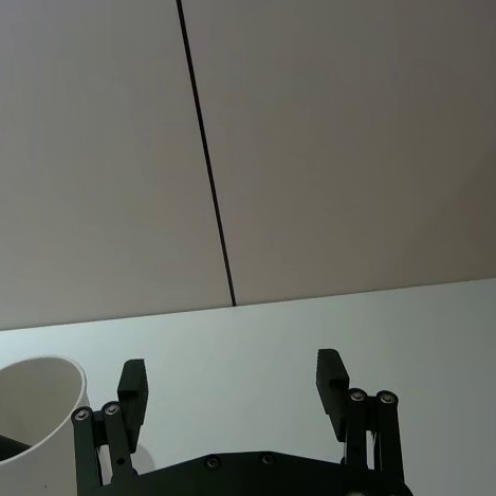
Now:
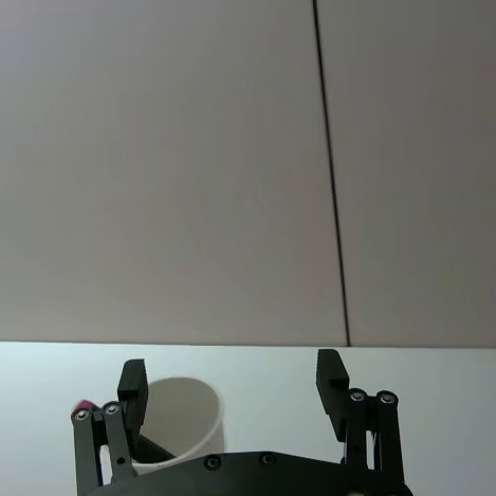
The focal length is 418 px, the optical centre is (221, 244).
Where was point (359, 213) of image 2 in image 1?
[238, 166]
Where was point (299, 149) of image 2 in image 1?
[171, 99]
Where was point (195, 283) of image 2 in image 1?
[71, 256]
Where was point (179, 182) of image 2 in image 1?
[39, 140]
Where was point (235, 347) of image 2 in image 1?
[122, 320]
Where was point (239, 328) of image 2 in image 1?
[125, 300]
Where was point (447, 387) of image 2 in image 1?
[331, 334]
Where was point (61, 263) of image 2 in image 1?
out of view
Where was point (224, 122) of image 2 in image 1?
[85, 68]
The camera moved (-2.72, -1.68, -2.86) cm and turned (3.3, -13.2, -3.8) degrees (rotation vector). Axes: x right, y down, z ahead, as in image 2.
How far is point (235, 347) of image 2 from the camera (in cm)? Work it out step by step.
Match in image 1: (122, 320)
Lens distortion: small
Corrected for the turn = (122, 320) rotated by (-3.3, 13.2, 3.8) degrees = (214, 339)
Parallax in x = 214 − 235 = -21 px
Pixels from centre = 214 − 221 = -7 px
Depth = (focal length × move right − pixels from centre × move ahead) ÷ parallax = (418 × (-2.72) − (-7) × (-2.86)) ÷ (-21) = (-1136.96 − 20.02) ÷ (-21) = -1156.98 ÷ (-21) = 55.1 cm
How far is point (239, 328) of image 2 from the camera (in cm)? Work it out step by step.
Match in image 1: (125, 300)
Lens distortion: small
Corrected for the turn = (125, 300) rotated by (-3.3, 13.2, 3.8) degrees = (218, 320)
Parallax in x = 218 − 239 = -21 px
Pixels from centre = 218 − 221 = -3 px
Depth = (focal length × move right − pixels from centre × move ahead) ÷ parallax = (418 × (-2.72) − (-3) × (-2.86)) ÷ (-21) = (-1136.96 − 8.58) ÷ (-21) = -1145.54 ÷ (-21) = 54.5 cm
